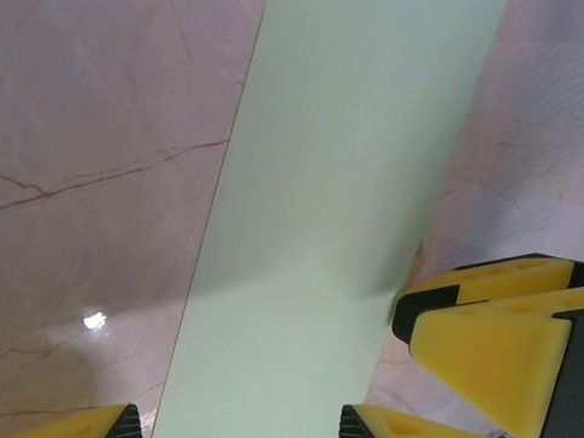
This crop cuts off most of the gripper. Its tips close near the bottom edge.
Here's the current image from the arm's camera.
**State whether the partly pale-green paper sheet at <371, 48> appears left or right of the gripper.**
Right, judging by the image.

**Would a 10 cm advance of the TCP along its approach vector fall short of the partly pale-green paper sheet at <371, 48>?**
No.

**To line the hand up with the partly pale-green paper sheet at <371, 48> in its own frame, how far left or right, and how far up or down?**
It's 3.3 cm right and 6.6 cm up.

